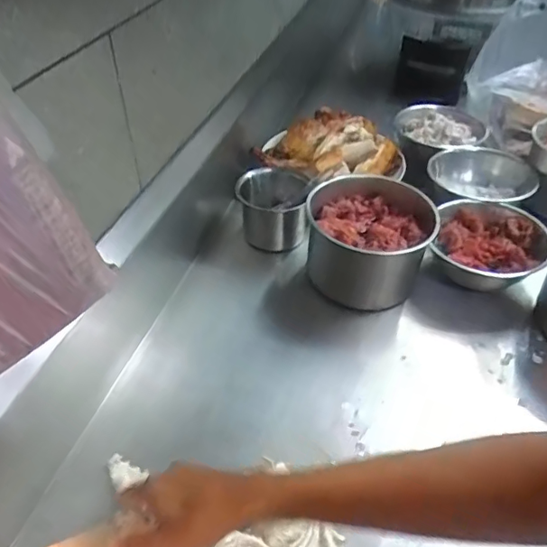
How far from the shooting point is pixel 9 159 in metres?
0.270

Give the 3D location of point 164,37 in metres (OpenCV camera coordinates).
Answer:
(-0.139, -0.301, 0.652)

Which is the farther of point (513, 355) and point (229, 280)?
point (229, 280)

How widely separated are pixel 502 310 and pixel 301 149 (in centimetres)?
43.0

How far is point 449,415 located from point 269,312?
25.6 cm

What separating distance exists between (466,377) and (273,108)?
1162mm

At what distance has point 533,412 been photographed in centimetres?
58.8

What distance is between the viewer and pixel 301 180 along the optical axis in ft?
2.616

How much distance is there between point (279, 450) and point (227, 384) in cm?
10.2

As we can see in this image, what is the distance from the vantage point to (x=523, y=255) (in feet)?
2.219

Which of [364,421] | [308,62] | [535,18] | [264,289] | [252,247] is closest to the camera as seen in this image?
[364,421]

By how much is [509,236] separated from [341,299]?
26.0 cm

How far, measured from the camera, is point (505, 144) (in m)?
0.915

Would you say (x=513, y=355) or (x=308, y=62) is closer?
(x=513, y=355)

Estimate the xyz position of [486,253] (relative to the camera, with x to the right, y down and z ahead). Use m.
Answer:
(0.292, -0.028, 0.700)

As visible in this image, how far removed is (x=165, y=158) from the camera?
684 mm

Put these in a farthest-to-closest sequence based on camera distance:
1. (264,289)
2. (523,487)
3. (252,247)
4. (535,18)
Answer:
(535,18)
(252,247)
(264,289)
(523,487)

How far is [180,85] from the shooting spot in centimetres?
73.2

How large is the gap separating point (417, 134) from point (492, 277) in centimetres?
38.0

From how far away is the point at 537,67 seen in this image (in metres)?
0.931

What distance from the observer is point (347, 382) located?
61.2 cm

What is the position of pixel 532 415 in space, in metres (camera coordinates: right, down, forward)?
(0.292, 0.161, 0.578)

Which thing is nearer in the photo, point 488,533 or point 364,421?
point 488,533
